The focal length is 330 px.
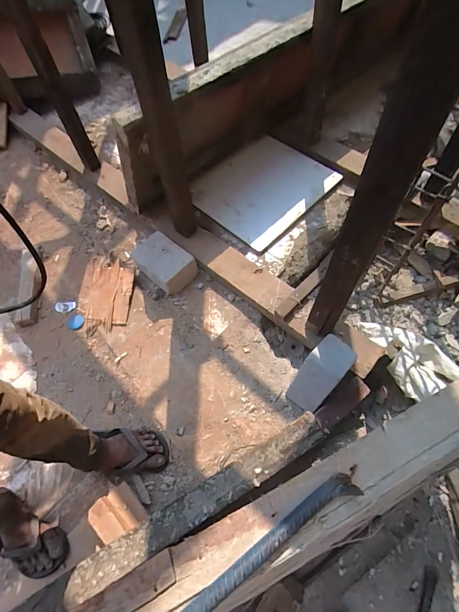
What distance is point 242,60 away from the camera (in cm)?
109.3

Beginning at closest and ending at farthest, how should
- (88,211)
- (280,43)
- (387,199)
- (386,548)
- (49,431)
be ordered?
1. (387,199)
2. (49,431)
3. (386,548)
4. (280,43)
5. (88,211)

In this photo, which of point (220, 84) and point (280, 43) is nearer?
point (220, 84)

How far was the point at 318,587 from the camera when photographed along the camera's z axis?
0.730 m

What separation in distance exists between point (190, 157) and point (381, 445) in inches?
45.75

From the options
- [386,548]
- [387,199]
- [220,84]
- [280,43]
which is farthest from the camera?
[280,43]

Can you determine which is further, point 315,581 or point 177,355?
point 177,355

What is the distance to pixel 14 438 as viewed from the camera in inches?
22.66

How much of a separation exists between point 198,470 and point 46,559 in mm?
413

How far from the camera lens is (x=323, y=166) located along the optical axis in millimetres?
1438

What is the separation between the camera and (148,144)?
943 mm

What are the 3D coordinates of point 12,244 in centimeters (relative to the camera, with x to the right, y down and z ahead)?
(-86.4, -24.6, 132.1)

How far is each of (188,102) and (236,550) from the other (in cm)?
112.6

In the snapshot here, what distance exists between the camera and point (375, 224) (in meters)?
0.607

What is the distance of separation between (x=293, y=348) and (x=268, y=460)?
17.92 inches

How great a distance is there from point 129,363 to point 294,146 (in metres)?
1.241

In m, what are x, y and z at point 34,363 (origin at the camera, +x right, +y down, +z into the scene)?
(-0.644, 0.189, 1.096)

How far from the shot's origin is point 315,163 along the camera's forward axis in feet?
4.761

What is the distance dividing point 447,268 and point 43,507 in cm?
160.8

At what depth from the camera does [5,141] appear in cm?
152.4

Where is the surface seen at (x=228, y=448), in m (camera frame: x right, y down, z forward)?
(-0.002, 0.394, 0.920)

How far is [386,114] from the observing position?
17.70 inches

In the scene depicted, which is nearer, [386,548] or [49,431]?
[49,431]
